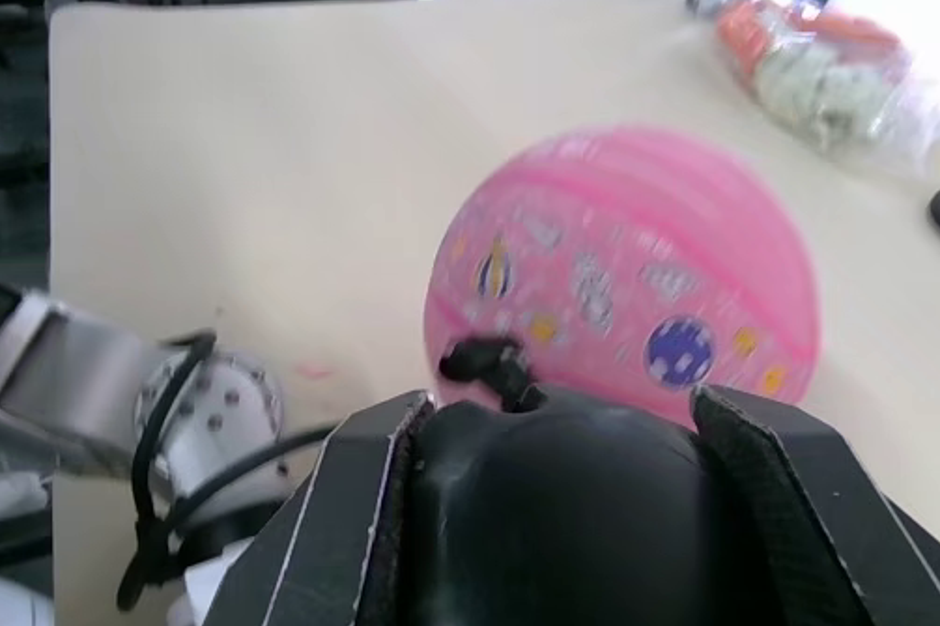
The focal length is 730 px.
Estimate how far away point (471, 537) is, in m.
0.069
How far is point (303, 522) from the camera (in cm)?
6.6
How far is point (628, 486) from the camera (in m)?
0.073
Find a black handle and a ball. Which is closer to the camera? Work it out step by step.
Black handle: at (559, 578), depth ≈ 6.7 cm
Ball: at (643, 281), depth ≈ 26.8 cm
Depths: 6.7 < 26.8
Closer to the camera: black handle
